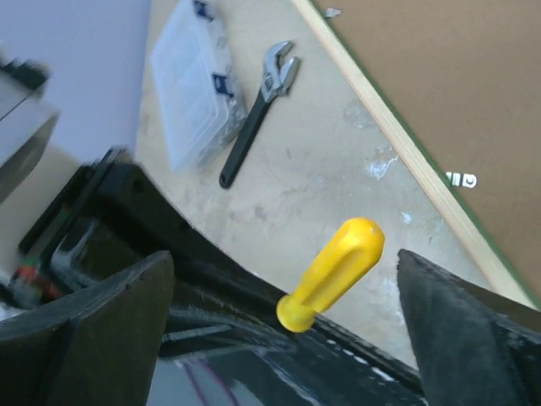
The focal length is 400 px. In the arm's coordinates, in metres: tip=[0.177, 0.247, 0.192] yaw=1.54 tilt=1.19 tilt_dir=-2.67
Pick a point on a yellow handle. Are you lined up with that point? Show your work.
Yellow handle: at (352, 252)
Spot straight below the gripper: (318, 261)
Offset right in the image ≈ 0.020 m
Offset up in the image ≈ 0.004 m
Image right, in the arm's axes = (cos(yaw), sin(yaw)) = (cos(1.54), sin(1.54)) = (0.031, 1.000)
Image up, in the arm's axes = (-sin(yaw), cos(yaw)) = (-1.000, 0.031)
Move = offset right * image right + offset up * image up = 0.020 * (0.031, 1.000) + 0.004 * (-1.000, 0.031) = (-0.003, 0.020) m
Goal = tip + move = (0.177, 0.247) + (-0.003, 0.020) = (0.174, 0.267) m
Distance to move = sqrt((-0.003)^2 + 0.020^2) = 0.02022 m
Lined up (within 0.02 m)? 0.02022 >= 0.02, so no
